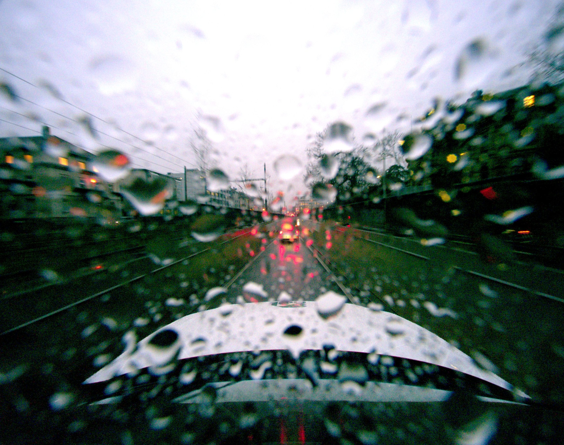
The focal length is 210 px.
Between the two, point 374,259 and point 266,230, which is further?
point 266,230

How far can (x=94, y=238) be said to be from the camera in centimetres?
281

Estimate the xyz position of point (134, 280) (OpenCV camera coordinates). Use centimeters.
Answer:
(-225, 88, 314)

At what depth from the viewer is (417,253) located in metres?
4.17

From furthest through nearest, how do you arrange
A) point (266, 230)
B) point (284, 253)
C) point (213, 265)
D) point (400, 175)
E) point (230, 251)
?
point (400, 175), point (266, 230), point (284, 253), point (230, 251), point (213, 265)

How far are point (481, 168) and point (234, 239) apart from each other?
40563mm

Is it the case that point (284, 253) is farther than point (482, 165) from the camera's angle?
No

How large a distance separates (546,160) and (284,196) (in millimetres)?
46531

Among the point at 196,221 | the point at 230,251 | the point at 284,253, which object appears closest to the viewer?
the point at 196,221

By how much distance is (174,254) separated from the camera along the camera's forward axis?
425 cm

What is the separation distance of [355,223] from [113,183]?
53078 mm

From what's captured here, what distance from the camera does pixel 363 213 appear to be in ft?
26.0

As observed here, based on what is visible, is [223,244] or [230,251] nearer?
[223,244]

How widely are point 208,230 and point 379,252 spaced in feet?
16.9

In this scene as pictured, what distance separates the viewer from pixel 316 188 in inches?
2276

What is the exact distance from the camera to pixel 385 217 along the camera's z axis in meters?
6.04

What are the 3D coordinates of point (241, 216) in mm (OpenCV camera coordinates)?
(-2319, -248, 11110)

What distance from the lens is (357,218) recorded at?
8.51 metres

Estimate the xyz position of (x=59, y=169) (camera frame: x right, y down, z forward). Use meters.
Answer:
(-36.47, -8.32, 34.06)

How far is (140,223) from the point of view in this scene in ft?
11.8

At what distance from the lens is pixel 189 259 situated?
4866mm

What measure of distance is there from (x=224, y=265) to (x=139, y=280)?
4.20m

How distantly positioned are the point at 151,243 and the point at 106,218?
987 millimetres
